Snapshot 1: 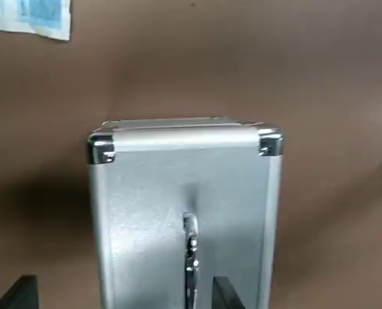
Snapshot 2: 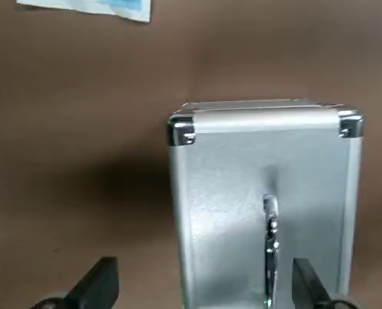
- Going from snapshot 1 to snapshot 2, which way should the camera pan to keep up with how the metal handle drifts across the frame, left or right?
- Right
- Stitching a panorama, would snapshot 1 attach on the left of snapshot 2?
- No
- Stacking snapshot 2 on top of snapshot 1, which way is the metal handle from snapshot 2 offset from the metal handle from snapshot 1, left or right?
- Right
